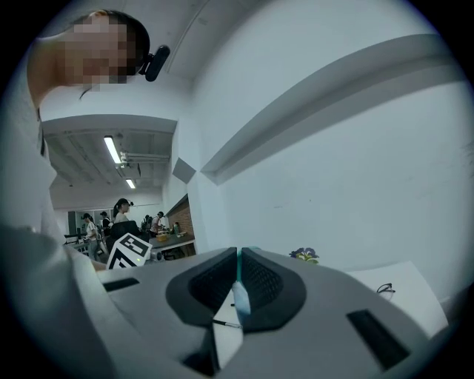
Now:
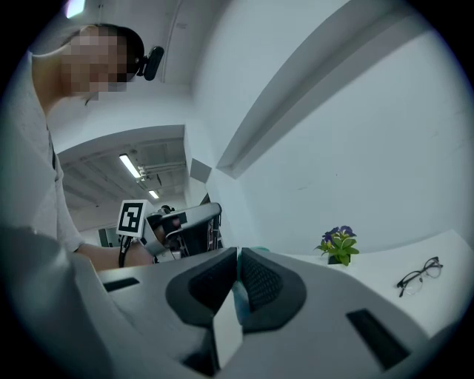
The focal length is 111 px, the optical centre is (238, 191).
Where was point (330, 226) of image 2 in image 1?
[297, 247]
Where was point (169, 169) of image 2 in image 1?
[151, 160]
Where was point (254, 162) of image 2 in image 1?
[238, 174]
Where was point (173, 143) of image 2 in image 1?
[161, 136]
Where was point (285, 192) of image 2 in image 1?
[262, 207]
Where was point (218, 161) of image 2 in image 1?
[204, 166]
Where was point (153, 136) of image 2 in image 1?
[143, 125]
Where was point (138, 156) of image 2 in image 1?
[123, 141]
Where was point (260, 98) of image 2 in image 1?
[256, 117]
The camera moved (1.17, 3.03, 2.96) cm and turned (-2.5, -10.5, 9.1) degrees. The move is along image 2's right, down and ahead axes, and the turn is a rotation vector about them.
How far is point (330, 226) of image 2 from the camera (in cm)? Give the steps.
Match in image 1: (297, 247)
Lens distortion: too large to triangulate
Depth ~ 40.7 cm
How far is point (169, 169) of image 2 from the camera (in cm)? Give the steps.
Match in image 1: (151, 160)
Lens distortion: too large to triangulate
Depth ~ 308.5 cm
